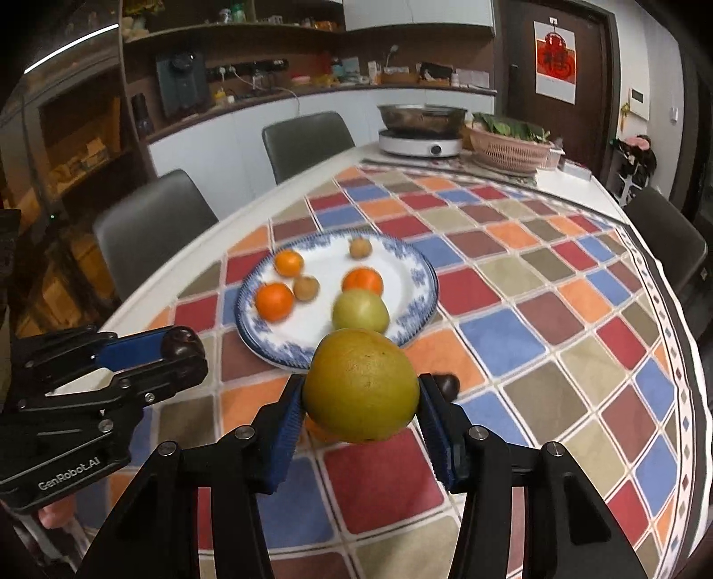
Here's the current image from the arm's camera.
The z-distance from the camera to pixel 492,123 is 59.4 cm.
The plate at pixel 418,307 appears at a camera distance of 25.6 cm.
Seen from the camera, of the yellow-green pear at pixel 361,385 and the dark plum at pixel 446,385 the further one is the dark plum.
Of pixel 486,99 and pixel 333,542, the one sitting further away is pixel 486,99.
